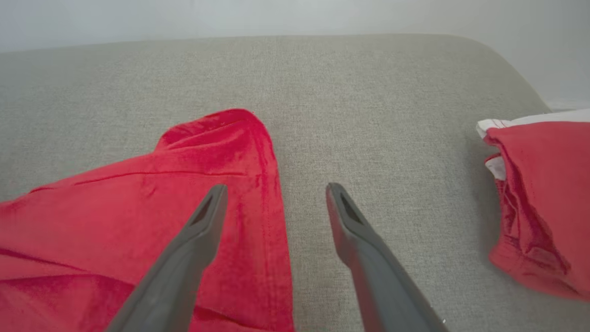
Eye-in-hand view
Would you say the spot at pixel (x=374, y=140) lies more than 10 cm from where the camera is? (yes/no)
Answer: yes
